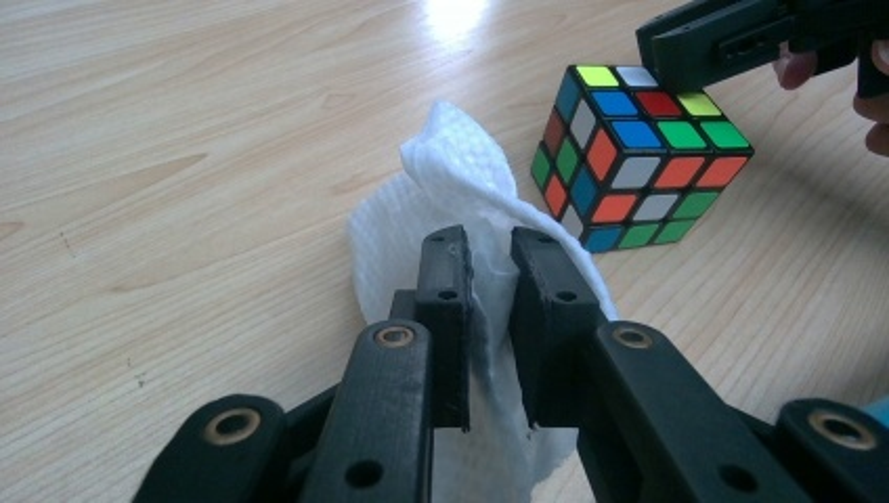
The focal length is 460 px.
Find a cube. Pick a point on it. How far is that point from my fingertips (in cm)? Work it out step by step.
Where the fingertips would meet: at (483, 282), depth ~ 11.4 cm
Cube: at (642, 151), depth ~ 15.8 cm
Ahead = object depth - fingertip depth = 15.8 - 11.4 = 4.4 cm
Right of the fingertips ~ 5.9 cm
Down from the fingertips ~ -4.2 cm
Total distance = sqrt(ahead**2 + right**2 + down**2) = sqrt(4.4**2 + 5.9**2 + (-4.2)**2) = 8.5 cm
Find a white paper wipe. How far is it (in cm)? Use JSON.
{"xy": [495, 466], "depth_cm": 9.4}
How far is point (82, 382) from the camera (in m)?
0.143
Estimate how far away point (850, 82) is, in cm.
32.9
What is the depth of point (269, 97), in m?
0.240
